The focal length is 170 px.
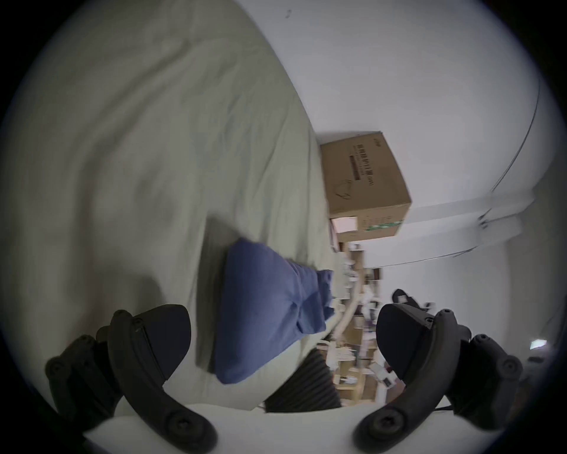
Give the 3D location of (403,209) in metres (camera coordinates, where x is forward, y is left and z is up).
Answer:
(0.803, -0.686, 0.104)

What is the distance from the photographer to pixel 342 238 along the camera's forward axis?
4.060 ft

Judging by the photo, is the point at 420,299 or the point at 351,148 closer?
the point at 351,148

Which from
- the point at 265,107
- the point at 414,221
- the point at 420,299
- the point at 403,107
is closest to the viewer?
the point at 265,107

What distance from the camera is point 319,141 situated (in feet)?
3.69

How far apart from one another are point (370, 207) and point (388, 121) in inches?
26.69

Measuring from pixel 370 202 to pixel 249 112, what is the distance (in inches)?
32.66

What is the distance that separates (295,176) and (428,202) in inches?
94.03

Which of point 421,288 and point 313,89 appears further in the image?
point 421,288

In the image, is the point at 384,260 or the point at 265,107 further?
the point at 384,260

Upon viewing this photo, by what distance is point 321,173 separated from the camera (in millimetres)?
923

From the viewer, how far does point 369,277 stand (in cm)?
284.0

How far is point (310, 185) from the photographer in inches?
21.47

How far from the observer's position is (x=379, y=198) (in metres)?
0.83

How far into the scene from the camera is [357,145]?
1.02 meters

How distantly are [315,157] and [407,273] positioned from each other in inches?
126.88

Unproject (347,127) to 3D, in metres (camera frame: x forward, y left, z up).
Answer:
(0.986, -0.446, 0.698)

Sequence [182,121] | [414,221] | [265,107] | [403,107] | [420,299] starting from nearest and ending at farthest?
[182,121] → [265,107] → [403,107] → [414,221] → [420,299]

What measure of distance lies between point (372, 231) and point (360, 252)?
33.55 inches

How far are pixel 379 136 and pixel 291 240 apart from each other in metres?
1.18

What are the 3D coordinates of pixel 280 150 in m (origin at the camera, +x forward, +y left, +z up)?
(0.310, 0.007, 0.154)

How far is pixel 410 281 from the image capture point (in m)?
2.58

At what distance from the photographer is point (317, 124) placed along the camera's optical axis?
0.99 metres
